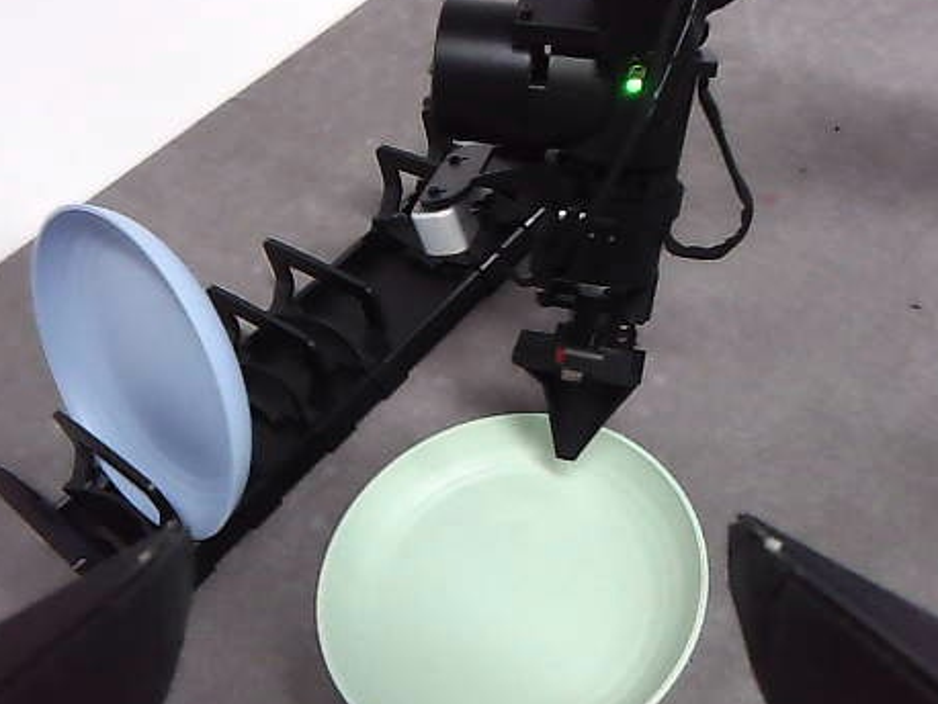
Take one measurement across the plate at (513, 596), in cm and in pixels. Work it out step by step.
True size ≈ 20.0 cm
Opposite edges: (335, 682), (688, 506)
Size in pixels = √((688 - 335)² + (682 - 506)²) = 394 px
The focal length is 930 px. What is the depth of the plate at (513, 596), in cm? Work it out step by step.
Distance = focal length · true size / size in pixels = 930 · 20.0 / 394 = 47.2 cm
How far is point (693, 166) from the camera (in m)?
0.693
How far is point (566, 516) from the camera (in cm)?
51.2
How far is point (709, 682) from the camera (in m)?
0.442
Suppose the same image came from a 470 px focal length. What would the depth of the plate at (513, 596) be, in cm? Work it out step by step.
Distance = focal length · true size / size in pixels = 470 · 20.0 / 394 = 23.9 cm
